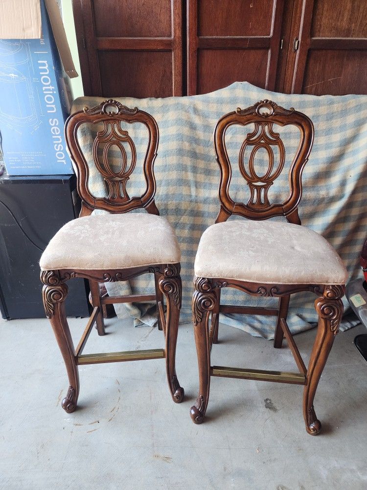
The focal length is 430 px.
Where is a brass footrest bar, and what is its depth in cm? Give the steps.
Location: (258, 375)
Edges: (210, 370), (306, 379)
Size in pixels = √((306 - 210)² + (379 - 370)²) = 96 px
Real size ≈ 34.2 cm
Distance = focal length · real size / size in pixels = 430 · 34.2 / 96 = 153.2 cm
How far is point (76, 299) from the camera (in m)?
2.108
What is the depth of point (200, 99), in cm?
186.0
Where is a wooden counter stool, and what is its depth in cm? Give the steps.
Location: (266, 257)
Edges: (261, 102), (310, 433)
Size in pixels = √((310 - 261)² + (433 - 102)²) = 335 px
Real size ≈ 116.4 cm
Distance = focal length · real size / size in pixels = 430 · 116.4 / 335 = 149.4 cm
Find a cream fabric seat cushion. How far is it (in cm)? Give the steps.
Location: (268, 255)
Edges: (199, 247), (343, 263)
Size in pixels = √((343 - 199)² + (263 - 247)²) = 145 px
Real size ≈ 47.6 cm
Distance = focal length · real size / size in pixels = 430 · 47.6 / 145 = 141.2 cm
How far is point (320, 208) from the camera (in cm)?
195.9
